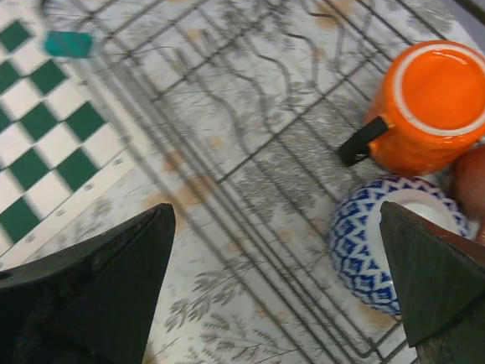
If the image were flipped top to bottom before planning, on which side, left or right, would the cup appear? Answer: right
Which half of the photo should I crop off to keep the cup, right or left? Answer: left
